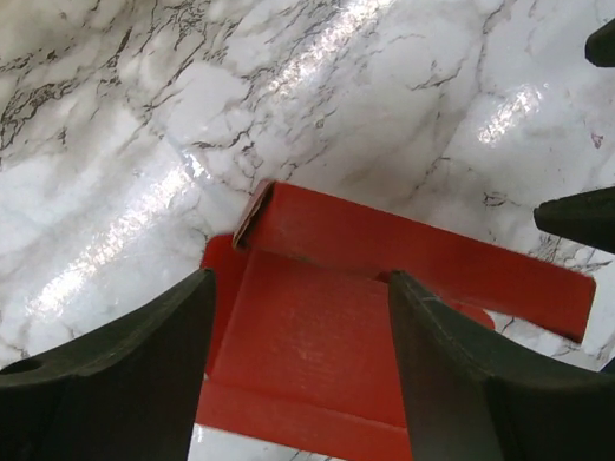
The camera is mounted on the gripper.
depth from camera for point (400, 231)
Answer in a sentence.
Point (400, 231) has a depth from the camera of 0.153 m.

Which one is deeper in the image, point (54, 111) or point (281, 449)? Answer in a sentence.
Of point (281, 449) and point (54, 111), the one sitting further away is point (281, 449).

depth from camera for point (188, 401)
Answer in a sentence.
The depth of point (188, 401) is 0.116 m.

